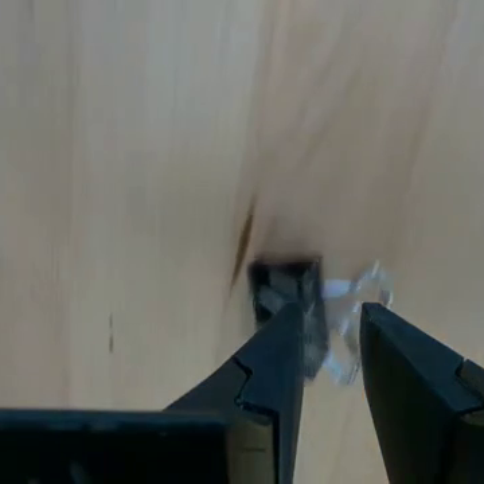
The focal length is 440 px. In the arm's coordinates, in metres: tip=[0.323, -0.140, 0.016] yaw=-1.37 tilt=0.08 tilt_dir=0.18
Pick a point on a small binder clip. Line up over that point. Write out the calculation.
Small binder clip: pixel (287, 280)
Where the gripper would land: (313, 290)
Error right in the image: about -0.008 m
Error up in the image: about 0.004 m
Image right, in the arm's axes = (cos(yaw), sin(yaw)) = (cos(-1.37), sin(-1.37)) = (0.199, -0.980)
Image up, in the arm's axes = (-sin(yaw), cos(yaw)) = (0.980, 0.199)
Move = error right * image right + error up * image up = -0.008 * (0.199, -0.980) + 0.004 * (0.980, 0.199) = (0.002, 0.009) m
Target = tip + move = (0.323, -0.140) + (0.002, 0.009) = (0.325, -0.131) m
Length of the move = sqrt(0.002^2 + 0.009^2) = 0.009 m
Already lined up (within 0.02 m)? 0.009 < 0.02, so yes
